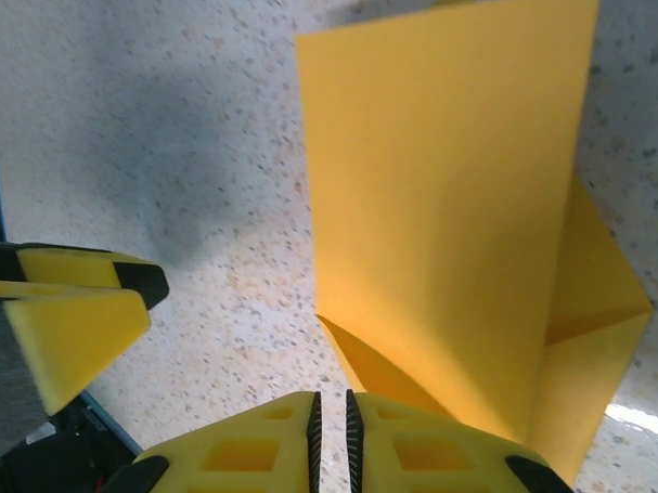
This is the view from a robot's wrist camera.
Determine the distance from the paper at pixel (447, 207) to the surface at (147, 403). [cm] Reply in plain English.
Straight-line distance, the paper at pixel (447, 207) to the surface at (147, 403): 27.4 centimetres.

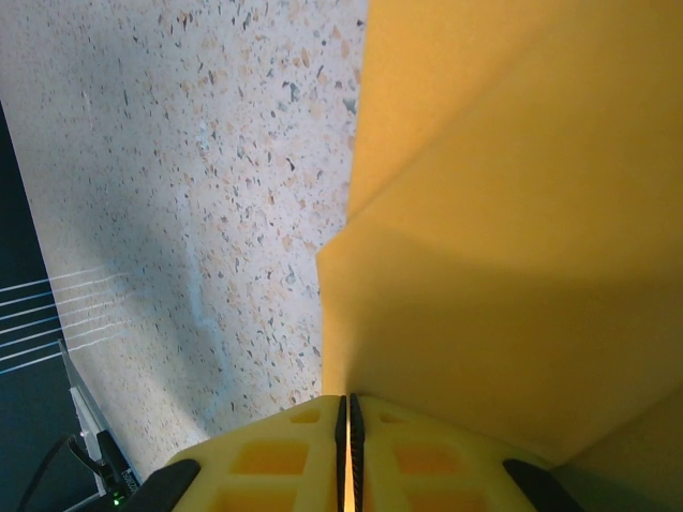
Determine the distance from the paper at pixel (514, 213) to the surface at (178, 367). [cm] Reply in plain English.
Straight-line distance, the paper at pixel (514, 213) to the surface at (178, 367): 17.9 centimetres.

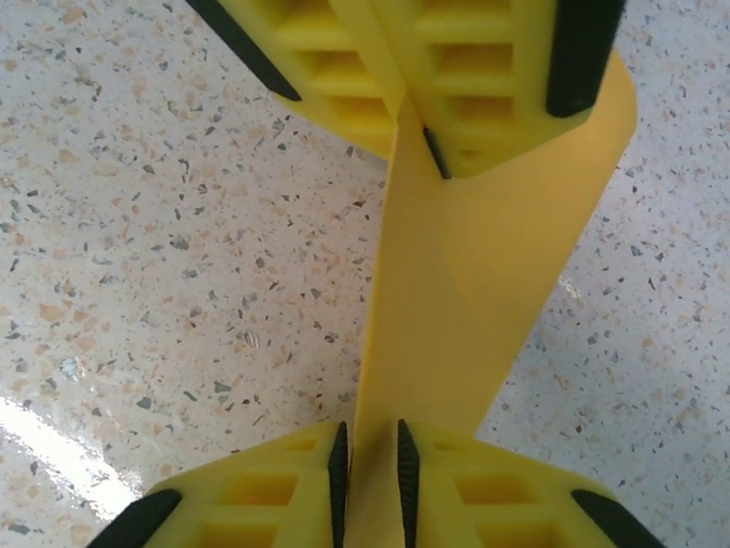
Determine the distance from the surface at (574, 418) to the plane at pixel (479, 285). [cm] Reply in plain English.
Straight-line distance, the surface at (574, 418) to the plane at pixel (479, 285): 5.3 centimetres.

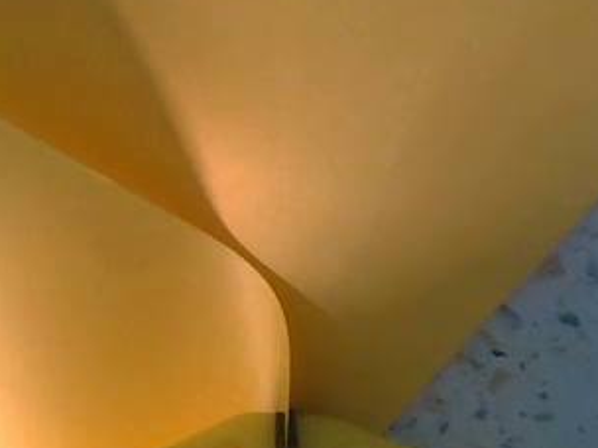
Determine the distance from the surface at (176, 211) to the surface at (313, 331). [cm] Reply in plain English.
Straight-line distance, the surface at (176, 211) to the surface at (313, 331): 2.1 centimetres.

